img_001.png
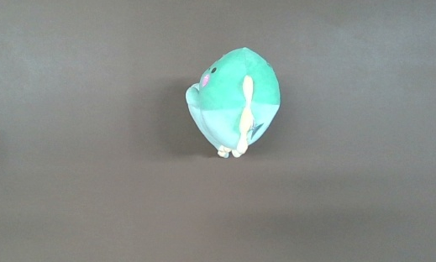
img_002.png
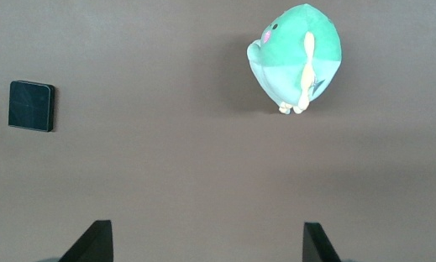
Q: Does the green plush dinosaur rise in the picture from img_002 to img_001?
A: no
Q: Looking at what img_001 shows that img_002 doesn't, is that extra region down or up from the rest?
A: up
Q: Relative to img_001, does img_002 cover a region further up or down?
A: down
